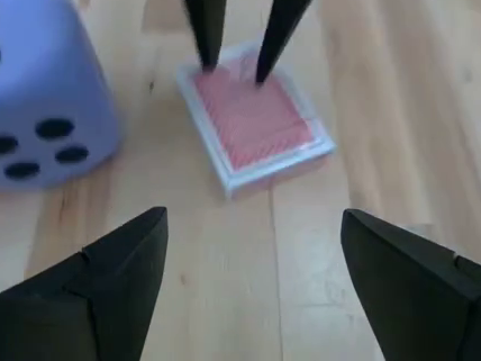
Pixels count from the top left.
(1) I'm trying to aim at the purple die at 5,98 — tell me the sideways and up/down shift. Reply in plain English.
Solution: Go 4.0 inches to the left and 1.0 inches up.
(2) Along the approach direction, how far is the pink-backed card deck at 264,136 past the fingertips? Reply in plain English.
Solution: Roughly 4.3 inches.
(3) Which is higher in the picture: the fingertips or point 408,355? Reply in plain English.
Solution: The fingertips are higher in the picture.
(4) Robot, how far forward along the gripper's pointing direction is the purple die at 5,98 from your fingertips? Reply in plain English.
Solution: Approx. 2.1 inches.
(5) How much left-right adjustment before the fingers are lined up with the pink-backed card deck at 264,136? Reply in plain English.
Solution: Probably 0.6 inches to the right.
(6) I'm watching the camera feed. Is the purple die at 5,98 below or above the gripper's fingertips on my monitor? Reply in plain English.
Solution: The purple die at 5,98 appears above the gripper's fingertips in the 2D image.
